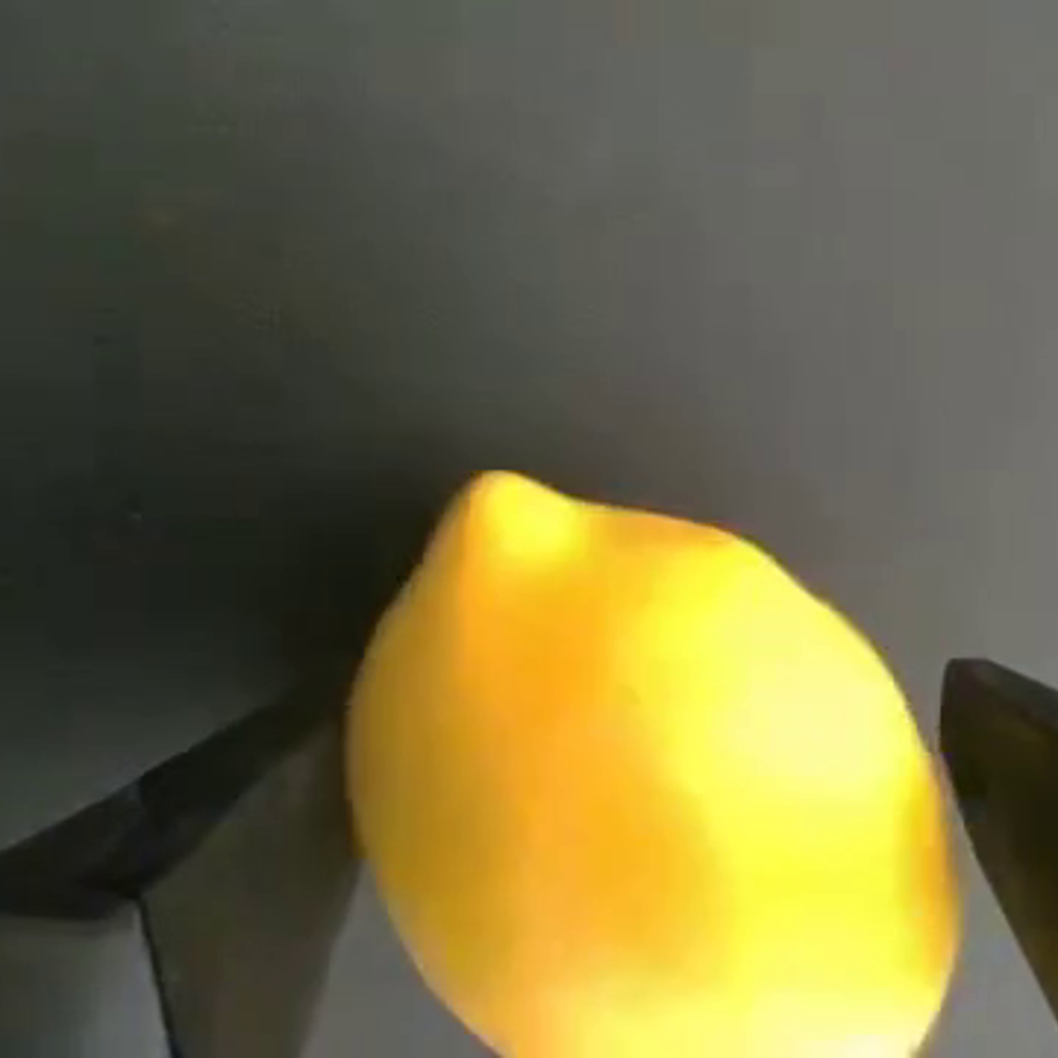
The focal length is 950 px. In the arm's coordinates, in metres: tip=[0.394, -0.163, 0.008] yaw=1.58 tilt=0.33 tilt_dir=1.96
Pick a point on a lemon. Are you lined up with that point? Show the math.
Lemon: at (639, 771)
Where the gripper would land: (664, 696)
Error right in the picture ≈ -0.015 m
Error up in the picture ≈ 0.008 m, ignoring height (the point only appears below the landing spot because of the viewpoint)
Picture right, in the arm's axes = (cos(yaw), sin(yaw)) = (cos(1.58), sin(1.58)) = (-0.009, 1.000)
Picture up, in the arm's axes = (-sin(yaw), cos(yaw)) = (-1.000, -0.009)
Move = error right · picture right + error up · picture up = -0.015 · (-0.009, 1.000) + 0.008 · (-1.000, -0.009) = (-0.008, -0.015) m
New position = tip + move = (0.394, -0.163) + (-0.008, -0.015) = (0.386, -0.178) m
Distance to move = √((-0.008)² + (-0.015)²) = 0.017 m
Lined up (within 0.02 m)? 0.017 < 0.02, so yes
